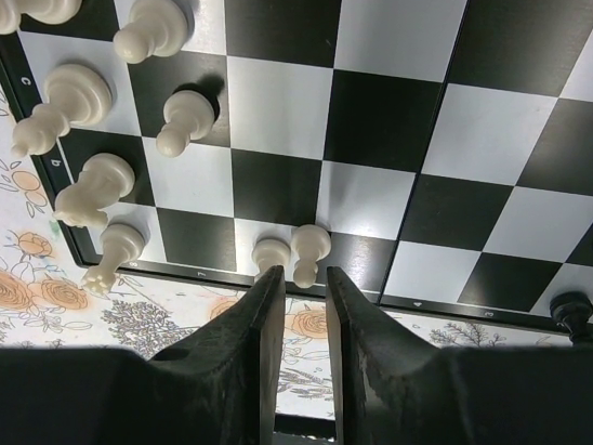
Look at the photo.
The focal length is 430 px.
Is the spot at <501, 37> less than 7 centimetres out from the lens?
no
Is the spot at <383, 368> less than 10 centimetres out from the lens?
yes
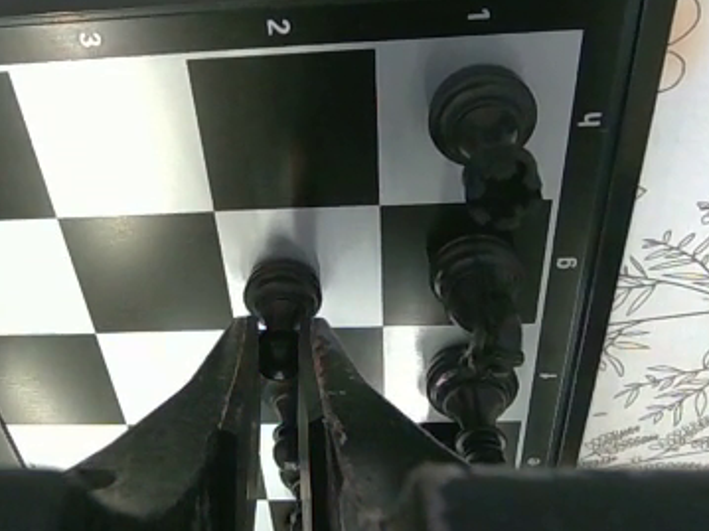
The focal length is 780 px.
Is the spot at <18, 334> less than 40 centimetres out from the lens?
yes
Is the spot at <425, 190> less than 30 centimetres out from the lens?
yes
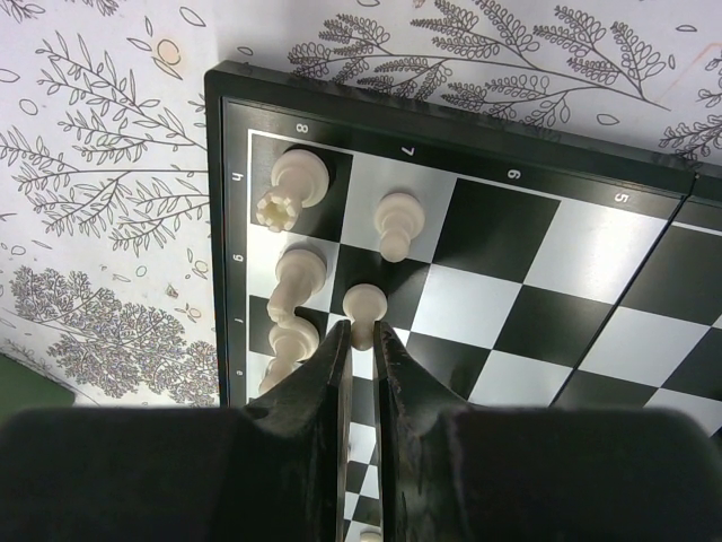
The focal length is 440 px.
Is the spot at <609, 335> less than 24 centimetres out from the lens?
yes
Is the spot at <560, 297> less than 20 centimetres out from the lens?
yes
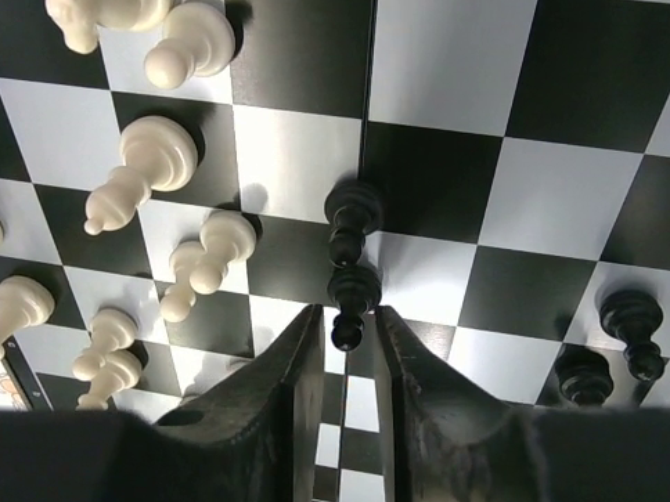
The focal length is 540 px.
Is the spot at <388, 199> less than 20 centimetres out from the lens?
yes
Is the spot at <208, 203> less than 20 centimetres out from the lens?
yes
